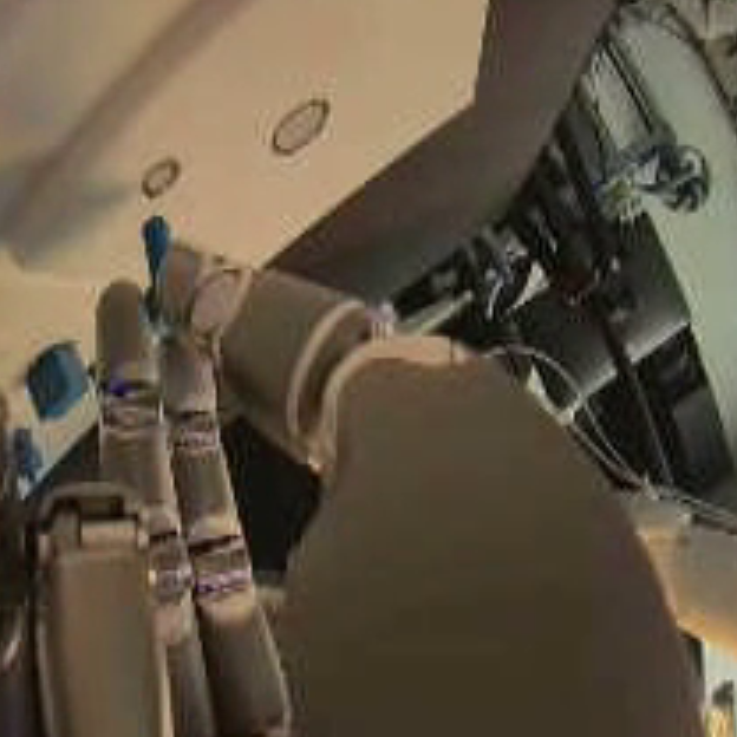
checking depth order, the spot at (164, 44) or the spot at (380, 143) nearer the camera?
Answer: the spot at (164, 44)
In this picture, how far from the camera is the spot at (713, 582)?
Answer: about 0.381m
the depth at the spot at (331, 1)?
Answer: about 0.119m
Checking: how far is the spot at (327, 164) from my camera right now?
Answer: about 0.207m
